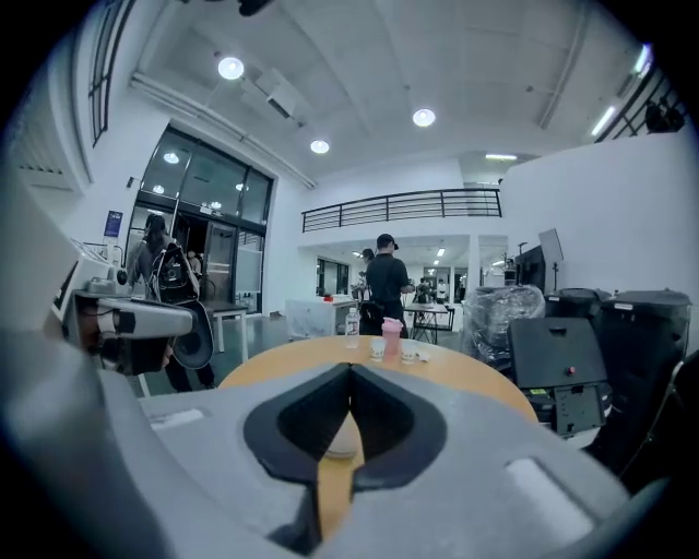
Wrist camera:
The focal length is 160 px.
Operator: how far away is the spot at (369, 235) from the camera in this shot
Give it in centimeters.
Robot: About 452.2 centimeters
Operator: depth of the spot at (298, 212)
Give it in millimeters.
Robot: About 5372 millimeters
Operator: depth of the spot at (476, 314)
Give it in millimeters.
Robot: About 1105 millimeters
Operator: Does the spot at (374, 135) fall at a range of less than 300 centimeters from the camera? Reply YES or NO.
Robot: NO
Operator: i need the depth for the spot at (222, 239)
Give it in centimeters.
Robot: About 345.9 centimeters
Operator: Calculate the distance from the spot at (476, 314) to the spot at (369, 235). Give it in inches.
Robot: About 148.6 inches
